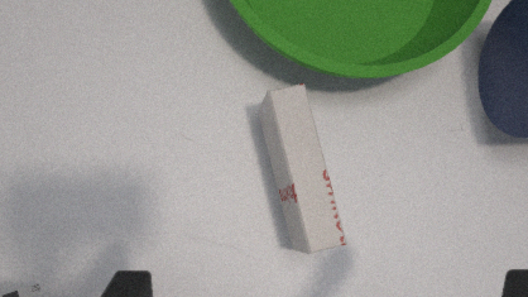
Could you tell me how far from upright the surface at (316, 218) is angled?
90°
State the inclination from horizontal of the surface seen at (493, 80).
90°
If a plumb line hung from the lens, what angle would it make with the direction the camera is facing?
14°
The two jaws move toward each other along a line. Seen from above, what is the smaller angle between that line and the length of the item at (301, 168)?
76°
